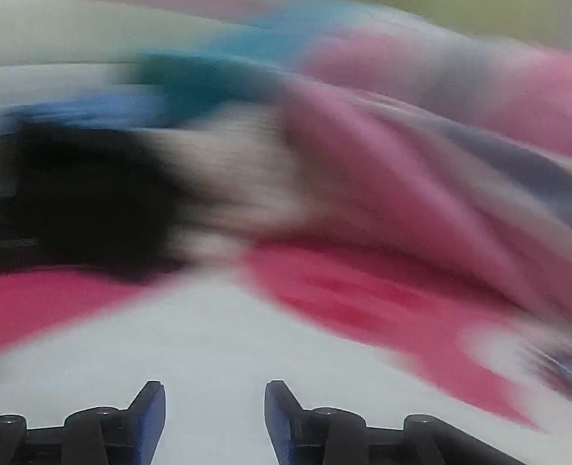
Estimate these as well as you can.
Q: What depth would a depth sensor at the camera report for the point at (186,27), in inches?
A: Looks like 51.8 in.
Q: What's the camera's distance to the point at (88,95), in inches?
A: About 21.8 in.
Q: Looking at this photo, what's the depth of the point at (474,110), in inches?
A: Approximately 18.8 in.
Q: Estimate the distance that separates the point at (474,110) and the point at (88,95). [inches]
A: Just about 19.9 in.
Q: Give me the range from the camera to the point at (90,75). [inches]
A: It's roughly 42.1 in from the lens.
